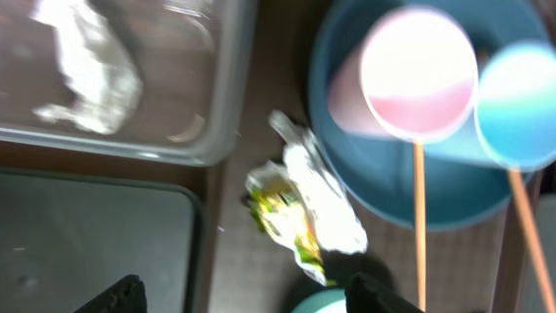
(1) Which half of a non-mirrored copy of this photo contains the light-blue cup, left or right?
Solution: right
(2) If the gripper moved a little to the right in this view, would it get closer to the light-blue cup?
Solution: yes
